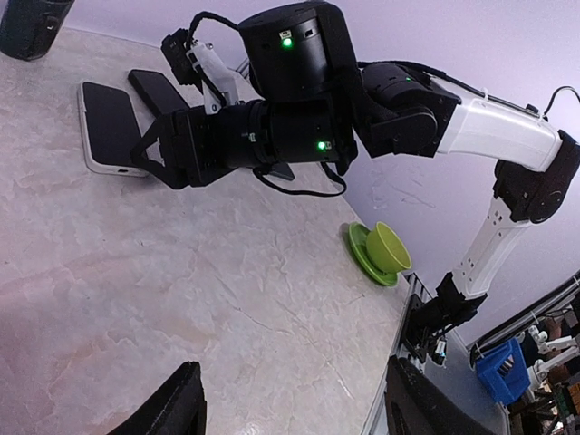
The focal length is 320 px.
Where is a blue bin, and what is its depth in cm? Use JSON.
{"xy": [502, 372], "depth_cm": 65.8}
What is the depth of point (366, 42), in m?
0.72
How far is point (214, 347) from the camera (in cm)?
25.6
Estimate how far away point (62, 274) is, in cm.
19.3
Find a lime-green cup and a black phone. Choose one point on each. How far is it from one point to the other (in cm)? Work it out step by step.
Lime-green cup: pixel (387, 251), depth ~ 56.5 cm
Black phone: pixel (110, 126), depth ~ 30.9 cm
Difference across the image ~ 41.1 cm
Depth difference = 56.5 - 30.9 = 25.6 cm
Total distance = sqrt(difference across the image**2 + depth difference**2) = sqrt(41.1**2 + 25.6**2) = 48.4 cm
